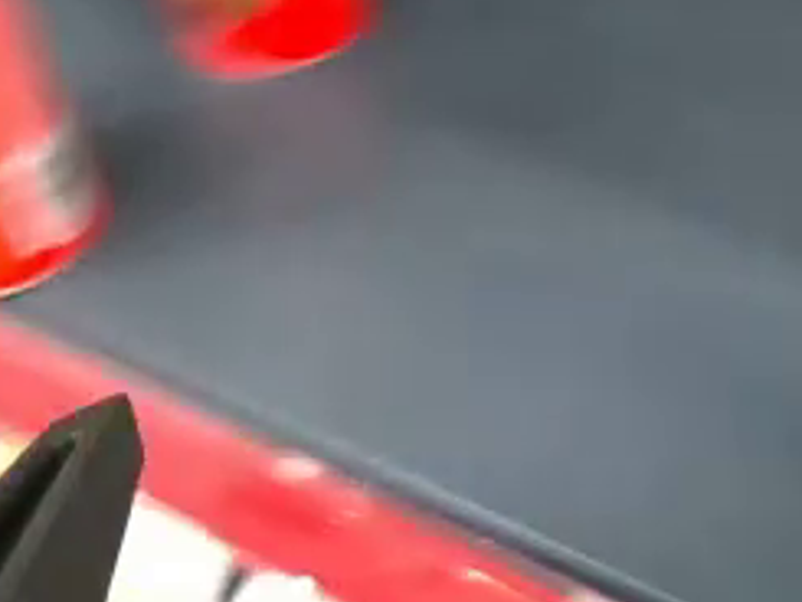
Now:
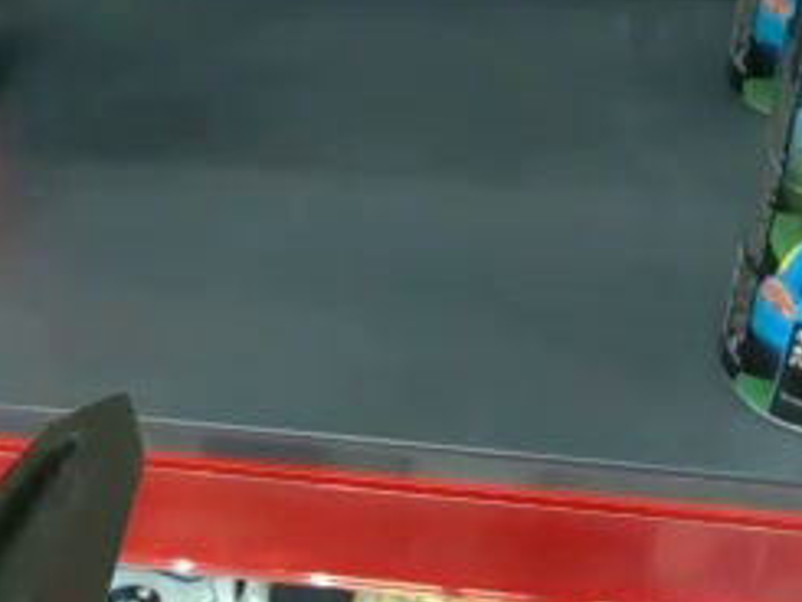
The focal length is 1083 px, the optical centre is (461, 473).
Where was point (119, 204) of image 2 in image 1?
[474, 197]
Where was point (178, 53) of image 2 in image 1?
[573, 12]
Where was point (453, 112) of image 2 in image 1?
out of view
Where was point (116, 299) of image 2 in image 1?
[448, 321]
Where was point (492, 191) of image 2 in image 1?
out of view
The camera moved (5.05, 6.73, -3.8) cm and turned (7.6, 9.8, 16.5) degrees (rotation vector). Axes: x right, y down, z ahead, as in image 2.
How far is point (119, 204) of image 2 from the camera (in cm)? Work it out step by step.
Match in image 1: (474, 197)
Lens distortion: small
Corrected for the turn = (474, 197) rotated by (-7.6, -9.8, -16.5) degrees = (233, 375)
Disparity in y = 375 - 204 = 171 px
Pixels from centre = 375 - 473 = -98 px
Depth = (focal length * move down - pixels from centre * move ahead) / disparity = (1083 * 6.73 - (-98) * (-3.8)) / 171 = (7288.59 - 372.4) / 171 = 6916.19 / 171 = 40.4 cm
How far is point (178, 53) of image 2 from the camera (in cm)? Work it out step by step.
Match in image 1: (573, 12)
Lens distortion: small
Corrected for the turn = (573, 12) rotated by (-7.6, -9.8, -16.5) degrees = (278, 183)
Disparity in y = 183 - 53 = 130 px
Pixels from centre = 183 - 473 = -290 px
Depth = (focal length * move down - pixels from centre * move ahead) / disparity = (1083 * 6.73 - (-290) * (-3.8)) / 130 = (7288.59 - 1102) / 130 = 6186.59 / 130 = 47.6 cm
